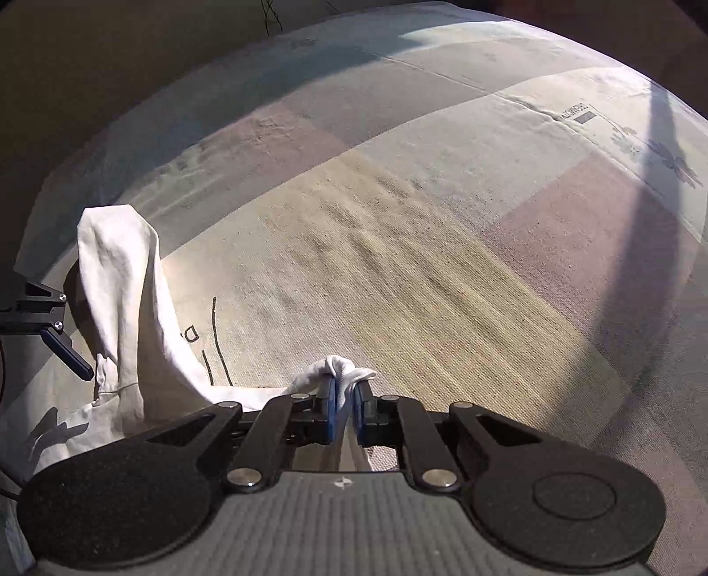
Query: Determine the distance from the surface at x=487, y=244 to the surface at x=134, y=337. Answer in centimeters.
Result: Best guess: 30.4 centimeters.
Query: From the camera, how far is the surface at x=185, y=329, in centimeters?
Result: Maybe 24.6 centimeters.
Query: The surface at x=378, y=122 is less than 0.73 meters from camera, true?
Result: yes
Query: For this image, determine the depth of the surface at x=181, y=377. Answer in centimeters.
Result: Somewhere near 18.6 centimeters.
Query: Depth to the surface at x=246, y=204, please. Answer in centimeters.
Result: 32.1 centimeters or so.
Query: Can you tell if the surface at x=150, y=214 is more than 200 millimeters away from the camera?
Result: yes
